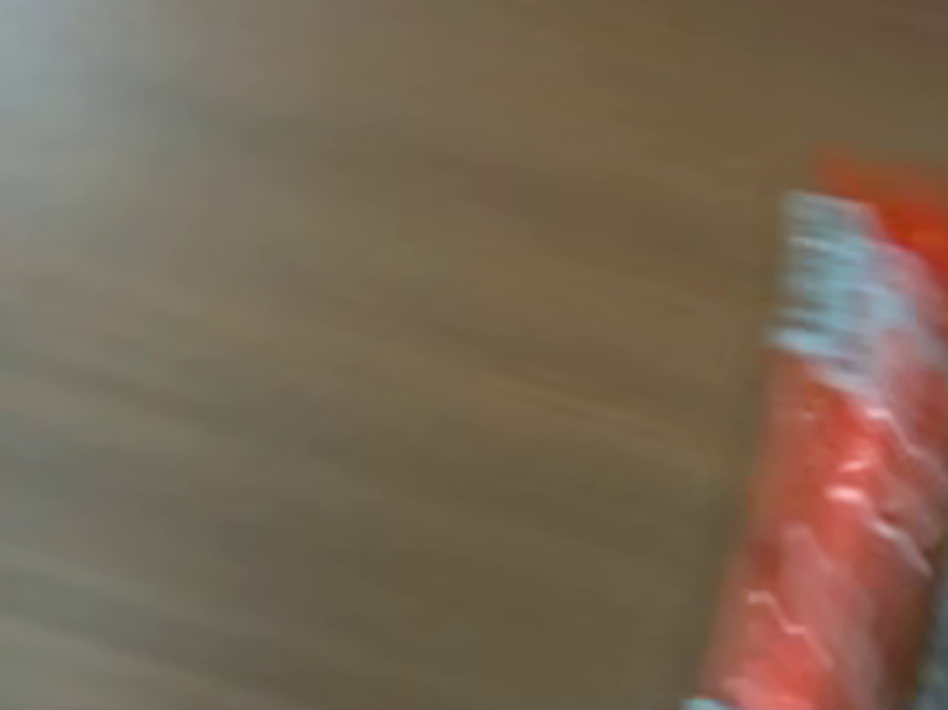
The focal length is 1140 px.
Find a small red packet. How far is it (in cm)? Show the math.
Pixel: (893, 323)
Edges: (752, 492), (947, 531)
Size in the image = √((947 − 752)² + (531 − 492)²) = 199 px
Physical size ≈ 4.5 cm
Distance = focal length × physical size ÷ size in the image = 1140 × 4.5 ÷ 199 = 25.8 cm
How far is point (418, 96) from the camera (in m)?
0.245
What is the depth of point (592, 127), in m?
0.243
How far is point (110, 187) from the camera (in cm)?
25.7
